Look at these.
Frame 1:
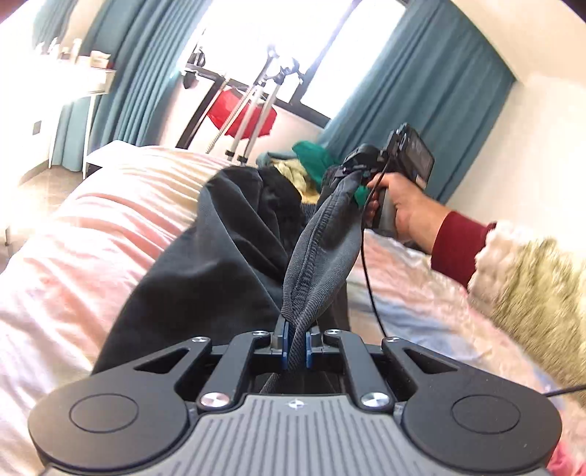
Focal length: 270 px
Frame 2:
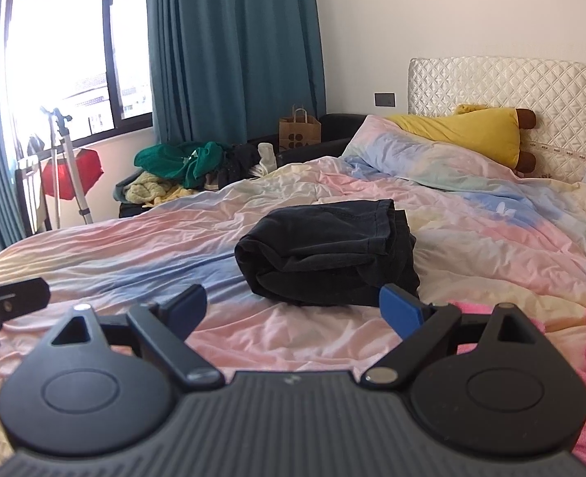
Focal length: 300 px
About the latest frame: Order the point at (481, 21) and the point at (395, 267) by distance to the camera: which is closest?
The point at (395, 267)
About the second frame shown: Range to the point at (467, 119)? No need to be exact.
3 ft
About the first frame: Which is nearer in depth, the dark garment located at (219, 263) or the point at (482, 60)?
The dark garment located at (219, 263)
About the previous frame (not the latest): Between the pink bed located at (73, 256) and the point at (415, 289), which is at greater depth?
The point at (415, 289)
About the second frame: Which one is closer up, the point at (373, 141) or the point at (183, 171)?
The point at (373, 141)
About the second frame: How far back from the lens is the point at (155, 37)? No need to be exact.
5 ft
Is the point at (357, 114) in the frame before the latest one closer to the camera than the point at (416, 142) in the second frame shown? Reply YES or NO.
NO
